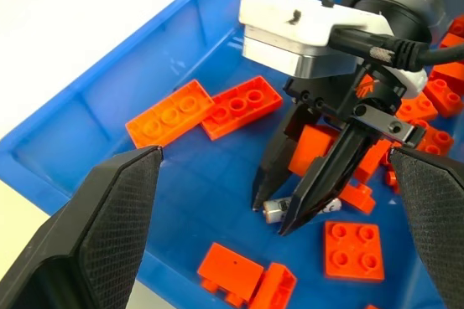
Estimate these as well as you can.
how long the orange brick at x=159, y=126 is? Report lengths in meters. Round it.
0.06 meters.

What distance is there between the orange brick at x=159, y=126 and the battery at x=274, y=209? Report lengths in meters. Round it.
0.10 meters.

